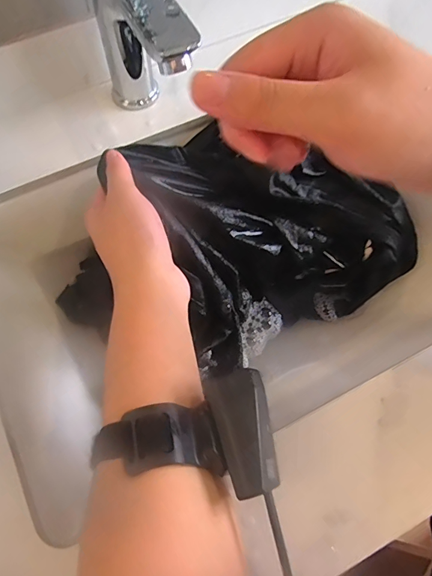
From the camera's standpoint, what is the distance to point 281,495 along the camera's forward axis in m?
0.267

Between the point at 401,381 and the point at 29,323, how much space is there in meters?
0.324

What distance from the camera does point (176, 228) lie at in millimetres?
348

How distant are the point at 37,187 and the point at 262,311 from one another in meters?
0.254

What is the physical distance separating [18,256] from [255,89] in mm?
333

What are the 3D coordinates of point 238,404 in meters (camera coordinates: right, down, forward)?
(0.013, 0.067, 0.229)

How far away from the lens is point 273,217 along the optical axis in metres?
0.400

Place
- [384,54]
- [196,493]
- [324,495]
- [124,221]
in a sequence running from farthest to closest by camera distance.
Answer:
[124,221] → [324,495] → [196,493] → [384,54]

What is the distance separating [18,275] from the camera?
1.336ft

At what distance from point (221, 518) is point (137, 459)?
0.191 ft

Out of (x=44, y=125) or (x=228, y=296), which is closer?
(x=228, y=296)

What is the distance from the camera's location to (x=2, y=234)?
404mm

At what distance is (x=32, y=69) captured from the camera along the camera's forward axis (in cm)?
41.3

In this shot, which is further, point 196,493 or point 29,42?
point 29,42

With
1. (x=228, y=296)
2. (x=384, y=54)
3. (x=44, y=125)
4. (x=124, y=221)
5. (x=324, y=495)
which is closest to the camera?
(x=384, y=54)

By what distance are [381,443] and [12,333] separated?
0.313 m

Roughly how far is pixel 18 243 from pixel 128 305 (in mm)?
215

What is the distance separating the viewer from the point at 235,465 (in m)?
0.219

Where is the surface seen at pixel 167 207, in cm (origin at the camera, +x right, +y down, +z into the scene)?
(-4.2, -6.8, 34.7)

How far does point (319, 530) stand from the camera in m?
0.256

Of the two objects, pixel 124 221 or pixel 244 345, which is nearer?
pixel 124 221

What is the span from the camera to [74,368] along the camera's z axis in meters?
0.383

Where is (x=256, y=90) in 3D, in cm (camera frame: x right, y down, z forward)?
(1.7, -8.4, 17.8)
